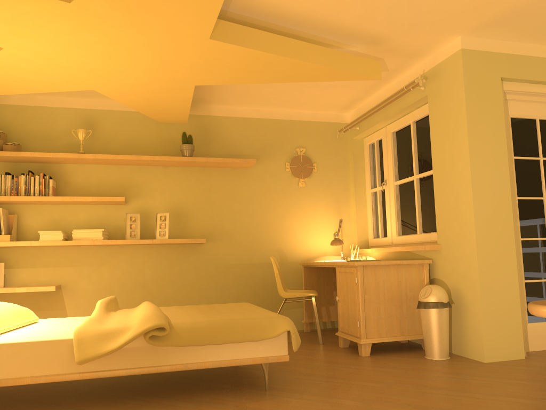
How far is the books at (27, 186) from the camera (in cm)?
435.1
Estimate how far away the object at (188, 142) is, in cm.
476.3
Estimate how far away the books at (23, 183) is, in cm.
433.9
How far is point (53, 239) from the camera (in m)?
4.350
